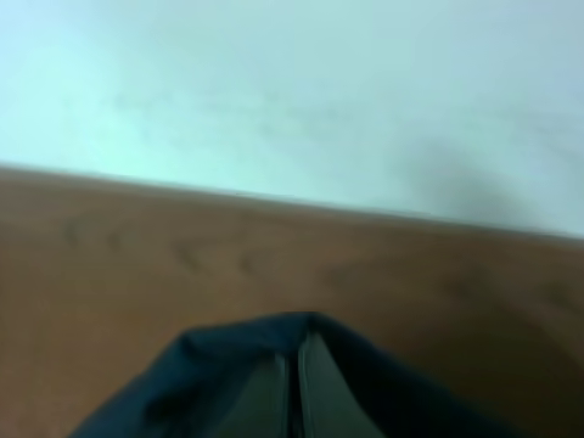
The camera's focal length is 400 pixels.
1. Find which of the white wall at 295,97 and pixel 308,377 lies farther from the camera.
the white wall at 295,97
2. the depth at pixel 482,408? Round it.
0.34 m
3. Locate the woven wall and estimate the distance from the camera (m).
not in the image
